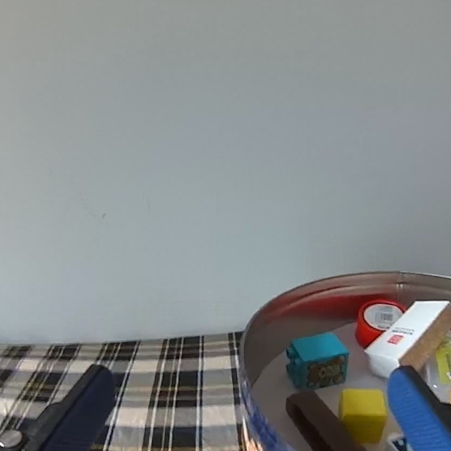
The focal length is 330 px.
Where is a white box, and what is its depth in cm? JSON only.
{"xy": [410, 333], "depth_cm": 23.6}
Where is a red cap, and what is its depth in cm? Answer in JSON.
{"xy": [378, 319], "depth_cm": 28.8}
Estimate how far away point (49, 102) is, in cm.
26.2
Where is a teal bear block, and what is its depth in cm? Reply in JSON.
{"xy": [317, 359], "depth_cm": 23.3}
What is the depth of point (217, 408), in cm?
23.9
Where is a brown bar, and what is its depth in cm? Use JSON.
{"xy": [335, 437], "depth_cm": 16.9}
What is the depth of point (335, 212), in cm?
33.6
